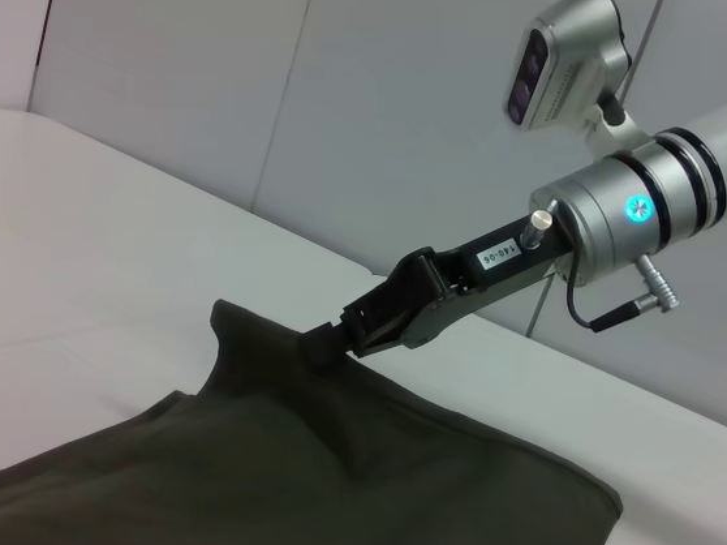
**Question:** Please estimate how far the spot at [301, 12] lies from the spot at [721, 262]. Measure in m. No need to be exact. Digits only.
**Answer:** 0.52

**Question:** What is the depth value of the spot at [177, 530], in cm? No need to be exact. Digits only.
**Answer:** 35

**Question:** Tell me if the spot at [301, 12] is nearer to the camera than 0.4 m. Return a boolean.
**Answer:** False

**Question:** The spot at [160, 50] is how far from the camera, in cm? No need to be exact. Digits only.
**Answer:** 99

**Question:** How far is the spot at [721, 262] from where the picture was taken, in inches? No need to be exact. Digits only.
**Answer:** 29

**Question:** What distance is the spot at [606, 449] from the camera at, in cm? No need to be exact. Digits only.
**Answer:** 59

